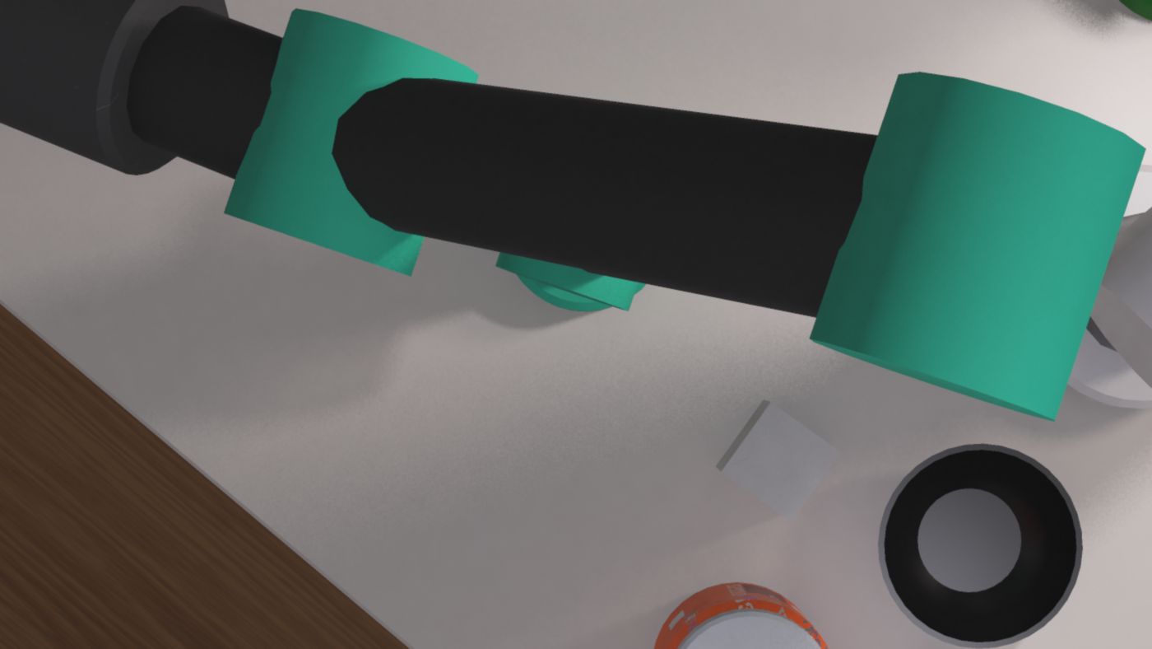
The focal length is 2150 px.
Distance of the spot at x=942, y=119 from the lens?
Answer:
501 mm
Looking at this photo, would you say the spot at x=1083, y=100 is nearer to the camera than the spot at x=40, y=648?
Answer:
yes
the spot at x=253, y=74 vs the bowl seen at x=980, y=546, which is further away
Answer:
the bowl seen at x=980, y=546
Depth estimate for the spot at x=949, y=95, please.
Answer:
501 mm
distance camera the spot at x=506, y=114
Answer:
612 mm
